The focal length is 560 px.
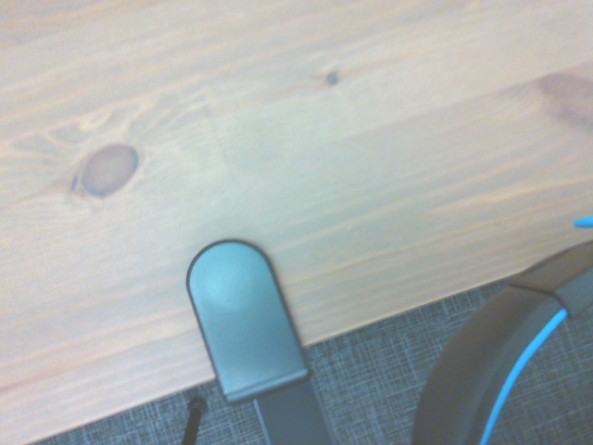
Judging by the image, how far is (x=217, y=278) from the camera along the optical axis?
241 mm

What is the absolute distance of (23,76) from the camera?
25.9cm

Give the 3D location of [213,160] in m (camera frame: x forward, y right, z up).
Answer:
(0.257, -0.038, 0.026)

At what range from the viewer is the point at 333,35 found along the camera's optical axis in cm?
27.0

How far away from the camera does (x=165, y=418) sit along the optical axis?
965 mm

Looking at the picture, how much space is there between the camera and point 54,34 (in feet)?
0.860

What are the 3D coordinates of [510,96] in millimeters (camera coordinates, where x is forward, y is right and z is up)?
(267, 100, 57)

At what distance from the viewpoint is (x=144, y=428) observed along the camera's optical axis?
963 millimetres

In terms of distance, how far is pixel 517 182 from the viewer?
0.852ft

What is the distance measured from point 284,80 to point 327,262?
88 millimetres

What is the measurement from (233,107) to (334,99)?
1.85 inches

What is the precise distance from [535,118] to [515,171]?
0.092ft

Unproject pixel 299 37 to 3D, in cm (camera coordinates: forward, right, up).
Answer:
(27.0, 0.1, 8.6)

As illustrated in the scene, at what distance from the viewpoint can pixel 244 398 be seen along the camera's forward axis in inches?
9.15

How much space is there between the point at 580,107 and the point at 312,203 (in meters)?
0.134

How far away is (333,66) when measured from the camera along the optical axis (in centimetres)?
26.7

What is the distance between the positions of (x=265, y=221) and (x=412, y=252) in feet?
0.222

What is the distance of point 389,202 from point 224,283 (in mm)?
83
